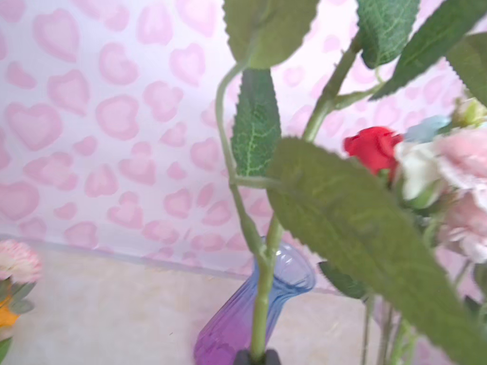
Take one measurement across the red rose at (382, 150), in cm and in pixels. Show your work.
Physical span: about 4.3 cm
Endpoints: (358, 132), (396, 161)
Apparent span = sqrt((396 - 358)^2 + (161 - 132)^2) = 48 px
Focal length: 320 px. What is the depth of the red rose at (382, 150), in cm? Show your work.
Distance from the camera = focal length * physical span / apparent span = 320 * 4.3 / 48 = 28.7 cm
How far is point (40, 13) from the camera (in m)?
0.425
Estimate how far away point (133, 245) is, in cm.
64.3
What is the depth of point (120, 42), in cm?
47.2
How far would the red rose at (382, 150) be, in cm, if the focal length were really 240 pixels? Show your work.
Distance from the camera = focal length * physical span / apparent span = 240 * 4.3 / 48 = 21.5 cm
